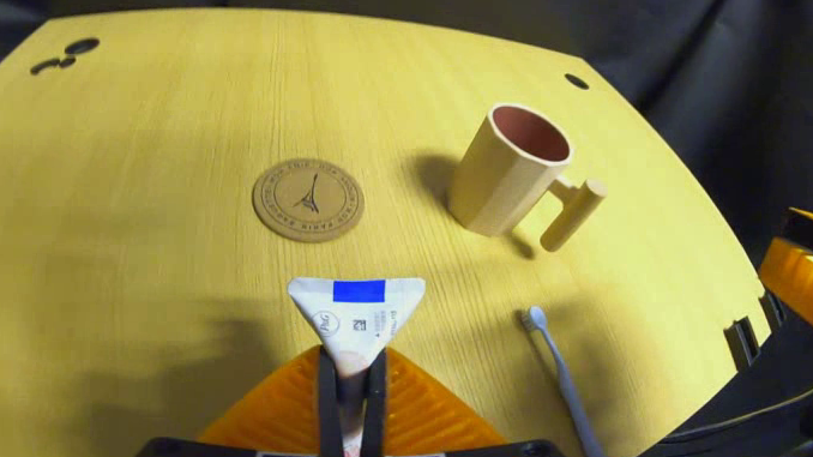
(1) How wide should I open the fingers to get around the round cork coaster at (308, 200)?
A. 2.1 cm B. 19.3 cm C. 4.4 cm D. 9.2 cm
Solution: D
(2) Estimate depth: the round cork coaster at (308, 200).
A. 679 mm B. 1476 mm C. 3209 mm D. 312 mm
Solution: D
